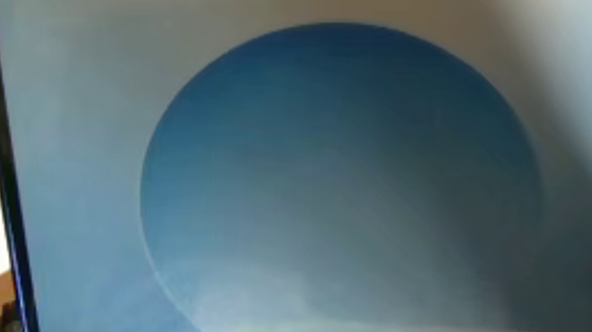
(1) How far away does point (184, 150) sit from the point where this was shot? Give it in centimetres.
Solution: 8.0 centimetres.
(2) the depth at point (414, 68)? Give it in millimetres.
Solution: 74 millimetres.
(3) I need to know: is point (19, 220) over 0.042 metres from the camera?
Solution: Yes.
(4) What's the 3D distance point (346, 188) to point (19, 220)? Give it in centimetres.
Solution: 3.7 centimetres.
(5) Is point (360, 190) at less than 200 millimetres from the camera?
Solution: Yes.
